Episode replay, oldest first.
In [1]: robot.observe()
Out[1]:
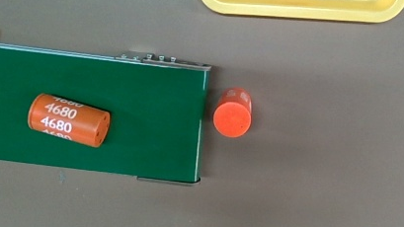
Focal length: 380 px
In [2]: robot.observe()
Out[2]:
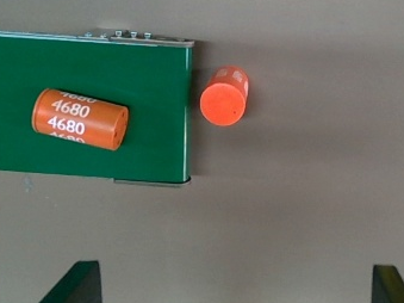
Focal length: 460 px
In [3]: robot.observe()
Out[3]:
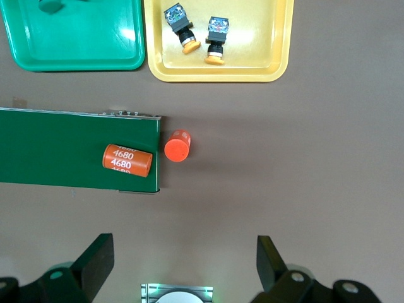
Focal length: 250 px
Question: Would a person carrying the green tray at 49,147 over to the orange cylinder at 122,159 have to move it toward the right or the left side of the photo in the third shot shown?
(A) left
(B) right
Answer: (B)

